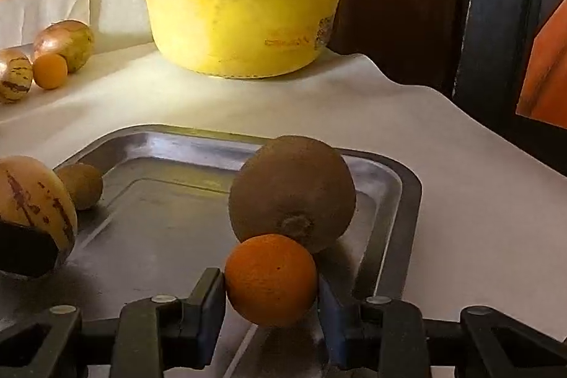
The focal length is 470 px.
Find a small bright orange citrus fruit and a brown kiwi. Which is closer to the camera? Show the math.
Small bright orange citrus fruit: at (271, 275), depth ≈ 13.3 cm
Brown kiwi: at (295, 188), depth ≈ 18.1 cm
Compare the depths: 13.3 < 18.1
Closer: small bright orange citrus fruit
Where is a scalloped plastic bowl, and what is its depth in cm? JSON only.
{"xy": [209, 26], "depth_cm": 35.3}
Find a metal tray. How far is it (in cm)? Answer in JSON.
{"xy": [157, 228], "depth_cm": 22.8}
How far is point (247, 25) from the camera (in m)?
0.351
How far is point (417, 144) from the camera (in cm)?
32.1
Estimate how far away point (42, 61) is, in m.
0.375
